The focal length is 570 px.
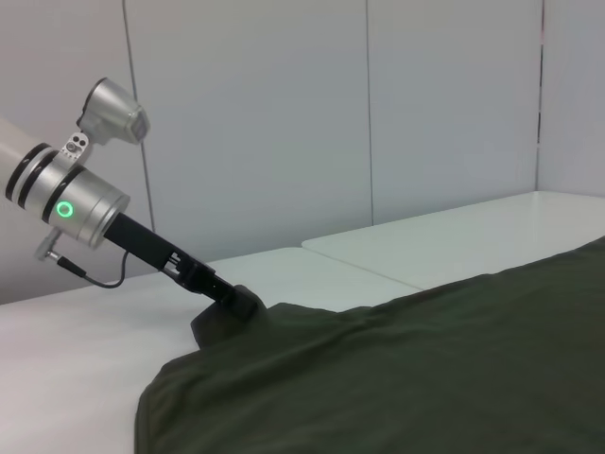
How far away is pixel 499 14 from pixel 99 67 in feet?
2.398

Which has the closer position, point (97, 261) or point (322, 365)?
point (322, 365)

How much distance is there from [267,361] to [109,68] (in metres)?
0.495

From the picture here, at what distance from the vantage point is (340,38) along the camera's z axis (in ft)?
3.049

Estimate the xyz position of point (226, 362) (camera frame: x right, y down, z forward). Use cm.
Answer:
(-6.9, 11.3, 48.1)

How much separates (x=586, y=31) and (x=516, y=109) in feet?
0.591

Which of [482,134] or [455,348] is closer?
[455,348]

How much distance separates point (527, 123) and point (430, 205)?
11.01 inches

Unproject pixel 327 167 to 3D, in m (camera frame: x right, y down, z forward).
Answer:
(0.032, -0.102, 0.967)

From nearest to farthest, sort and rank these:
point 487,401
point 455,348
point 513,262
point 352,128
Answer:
point 487,401 < point 455,348 < point 513,262 < point 352,128

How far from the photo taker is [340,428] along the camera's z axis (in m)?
0.382

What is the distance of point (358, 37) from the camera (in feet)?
3.100

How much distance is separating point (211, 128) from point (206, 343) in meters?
0.412

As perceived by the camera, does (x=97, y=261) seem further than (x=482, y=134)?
No

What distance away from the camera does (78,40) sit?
2.445ft

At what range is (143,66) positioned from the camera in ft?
2.596

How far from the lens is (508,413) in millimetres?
396

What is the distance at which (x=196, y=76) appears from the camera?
2.720 ft

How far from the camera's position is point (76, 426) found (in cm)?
41.8

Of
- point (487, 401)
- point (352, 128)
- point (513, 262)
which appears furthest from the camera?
point (352, 128)

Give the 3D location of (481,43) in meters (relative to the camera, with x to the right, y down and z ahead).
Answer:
(0.321, -0.342, 1.073)

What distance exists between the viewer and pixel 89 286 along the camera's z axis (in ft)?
2.621

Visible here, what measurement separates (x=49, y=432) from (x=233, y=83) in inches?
22.77
